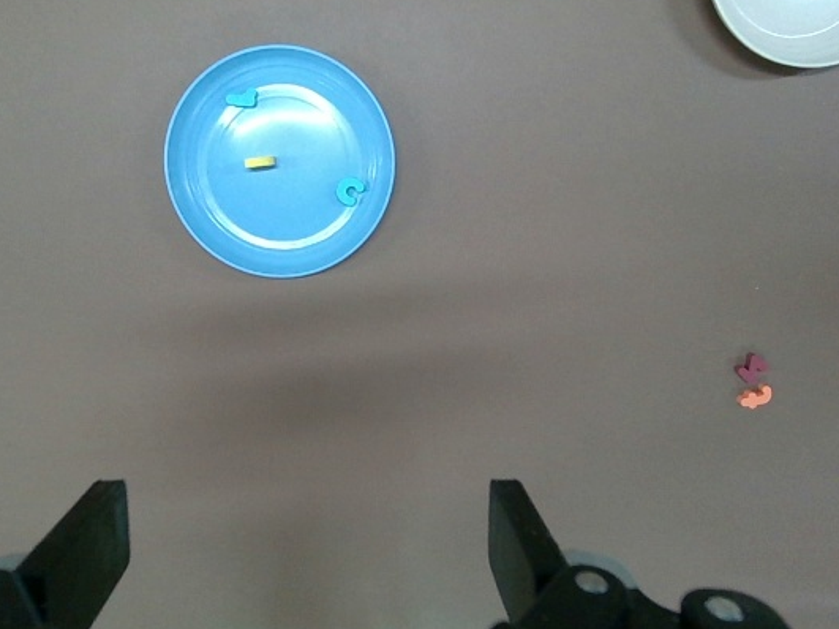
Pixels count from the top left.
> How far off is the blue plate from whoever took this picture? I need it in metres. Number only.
0.541
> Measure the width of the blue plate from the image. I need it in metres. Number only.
0.197
